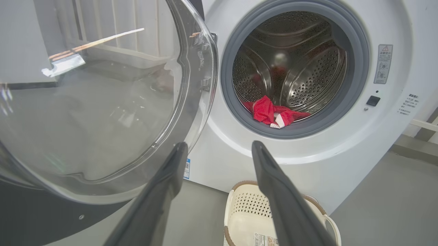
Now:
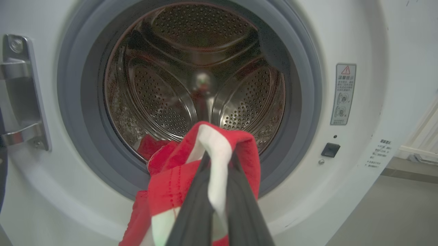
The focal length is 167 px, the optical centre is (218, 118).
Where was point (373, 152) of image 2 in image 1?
[403, 102]
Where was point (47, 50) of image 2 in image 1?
[222, 38]
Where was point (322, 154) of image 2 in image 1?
[367, 103]
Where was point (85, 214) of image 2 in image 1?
[215, 127]
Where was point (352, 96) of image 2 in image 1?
[390, 65]
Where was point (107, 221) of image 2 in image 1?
[225, 134]
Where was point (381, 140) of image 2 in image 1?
[409, 95]
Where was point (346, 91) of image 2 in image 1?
[385, 61]
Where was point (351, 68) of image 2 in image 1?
[389, 47]
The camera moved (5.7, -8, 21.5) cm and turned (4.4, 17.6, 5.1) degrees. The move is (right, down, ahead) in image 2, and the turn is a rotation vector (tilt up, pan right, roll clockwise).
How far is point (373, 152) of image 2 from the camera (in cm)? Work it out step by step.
Match in image 1: (403, 102)
Lens distortion: too large to triangulate
Estimated depth: about 22.1 cm
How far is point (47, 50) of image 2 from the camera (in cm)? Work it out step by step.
Match in image 1: (222, 38)
Lens distortion: too large to triangulate
Estimated depth: about 16.8 cm
